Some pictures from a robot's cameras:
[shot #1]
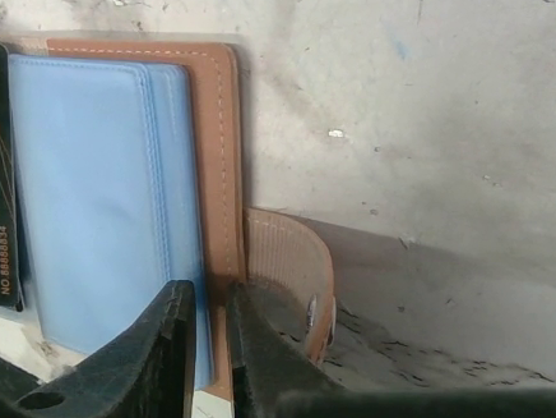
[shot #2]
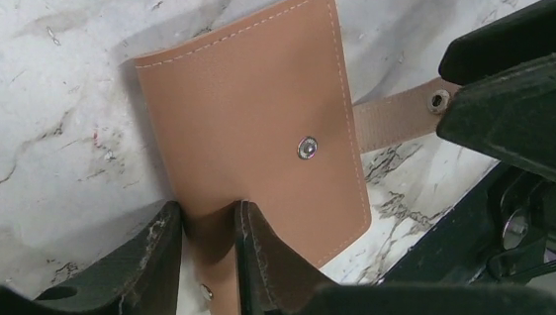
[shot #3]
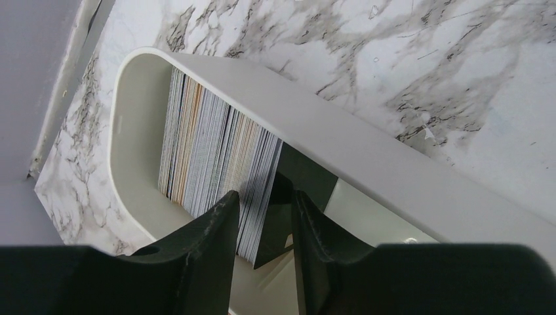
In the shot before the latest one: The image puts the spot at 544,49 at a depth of 5.4 inches.
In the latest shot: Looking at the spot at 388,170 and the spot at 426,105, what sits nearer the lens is the spot at 388,170.
